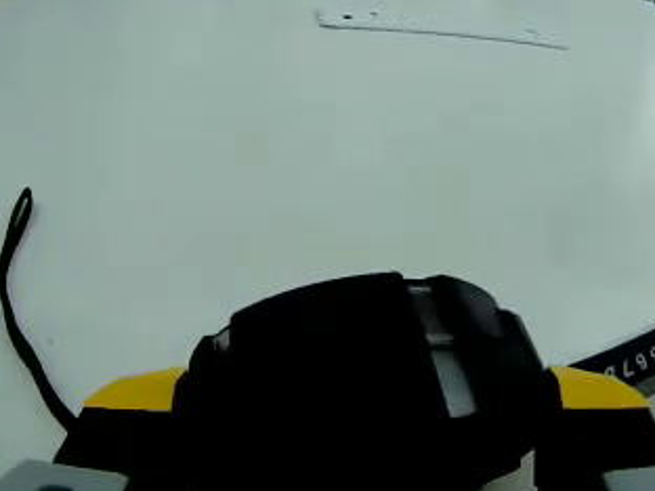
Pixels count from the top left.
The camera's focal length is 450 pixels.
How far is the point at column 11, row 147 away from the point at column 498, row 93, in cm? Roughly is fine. 36
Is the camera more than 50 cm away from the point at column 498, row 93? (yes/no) no
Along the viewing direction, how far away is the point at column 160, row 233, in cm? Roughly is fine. 20
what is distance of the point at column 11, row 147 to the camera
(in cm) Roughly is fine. 23
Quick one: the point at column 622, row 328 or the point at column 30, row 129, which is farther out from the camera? point at column 30, row 129
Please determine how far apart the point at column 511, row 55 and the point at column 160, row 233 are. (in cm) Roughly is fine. 37
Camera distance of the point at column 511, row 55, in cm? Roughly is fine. 39
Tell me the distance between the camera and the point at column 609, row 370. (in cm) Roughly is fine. 15
